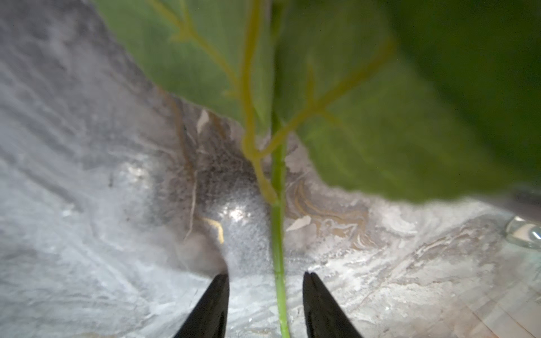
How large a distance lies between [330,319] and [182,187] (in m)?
0.07

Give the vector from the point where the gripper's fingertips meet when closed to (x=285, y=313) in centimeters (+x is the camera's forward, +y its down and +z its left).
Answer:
(3.8, 4.2, -1.4)

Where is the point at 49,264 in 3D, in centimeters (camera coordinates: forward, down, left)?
(7.1, 3.2, 8.1)

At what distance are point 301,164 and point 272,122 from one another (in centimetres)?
2.0

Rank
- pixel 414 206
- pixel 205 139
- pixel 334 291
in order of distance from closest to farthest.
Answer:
pixel 205 139 → pixel 414 206 → pixel 334 291

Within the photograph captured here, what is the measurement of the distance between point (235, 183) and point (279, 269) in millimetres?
61

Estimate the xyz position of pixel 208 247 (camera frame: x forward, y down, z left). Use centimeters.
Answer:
(8.6, 3.2, 2.6)

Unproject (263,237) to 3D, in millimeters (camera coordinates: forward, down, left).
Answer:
(91, 29, 1)

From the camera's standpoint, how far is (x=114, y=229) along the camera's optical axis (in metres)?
0.07

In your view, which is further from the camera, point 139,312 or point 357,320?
point 357,320

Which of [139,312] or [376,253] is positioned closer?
[139,312]

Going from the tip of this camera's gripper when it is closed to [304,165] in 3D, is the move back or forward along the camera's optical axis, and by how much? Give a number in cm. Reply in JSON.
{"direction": "back", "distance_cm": 1.8}

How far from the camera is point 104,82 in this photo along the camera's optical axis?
1.94 inches

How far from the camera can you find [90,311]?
0.286ft

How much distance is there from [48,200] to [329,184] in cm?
10.1

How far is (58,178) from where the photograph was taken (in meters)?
0.06

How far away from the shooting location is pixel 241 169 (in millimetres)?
71

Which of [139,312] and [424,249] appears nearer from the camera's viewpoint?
[139,312]

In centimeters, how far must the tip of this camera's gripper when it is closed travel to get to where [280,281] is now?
2.1

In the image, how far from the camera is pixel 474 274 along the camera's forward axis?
0.19 metres

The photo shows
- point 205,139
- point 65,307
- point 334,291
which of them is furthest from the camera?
point 334,291

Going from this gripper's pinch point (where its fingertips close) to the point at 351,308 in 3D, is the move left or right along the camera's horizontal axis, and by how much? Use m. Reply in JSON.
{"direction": "right", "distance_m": 0.071}

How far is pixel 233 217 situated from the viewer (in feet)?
0.27

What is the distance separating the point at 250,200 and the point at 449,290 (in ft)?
0.82

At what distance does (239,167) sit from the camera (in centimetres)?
7.0

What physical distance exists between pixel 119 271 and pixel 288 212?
3.00 inches

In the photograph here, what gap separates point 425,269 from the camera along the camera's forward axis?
0.15m
